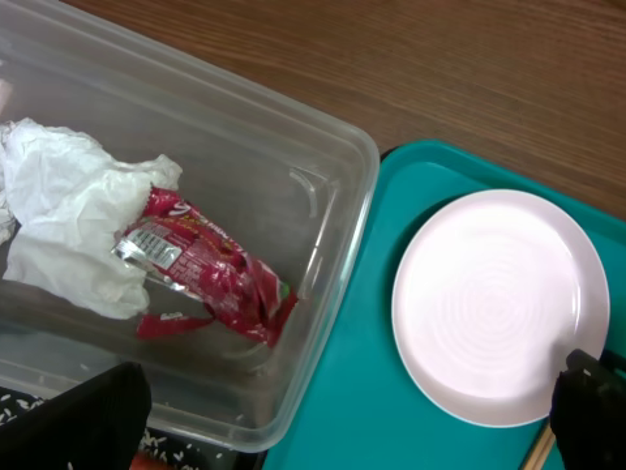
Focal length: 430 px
So is the large teal serving tray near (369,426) closer to the fingertips, or the red wrapper?

The red wrapper.

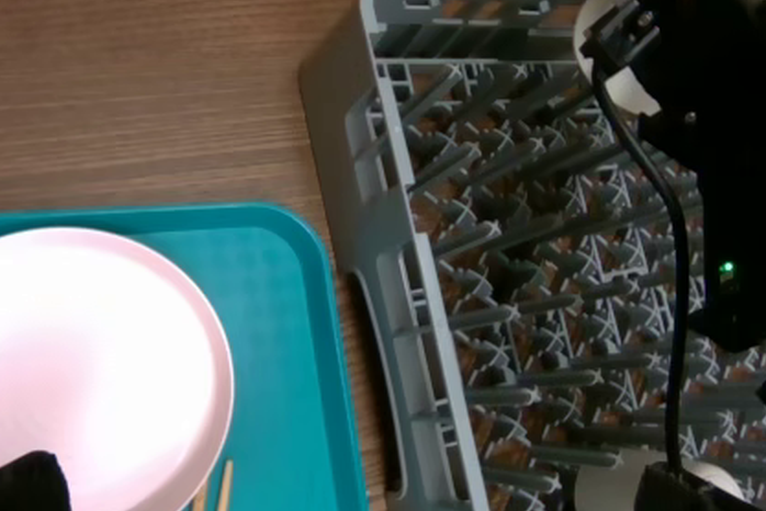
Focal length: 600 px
So is the grey dish rack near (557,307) closer to the fingertips, or the pale pink plate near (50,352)?

The pale pink plate.

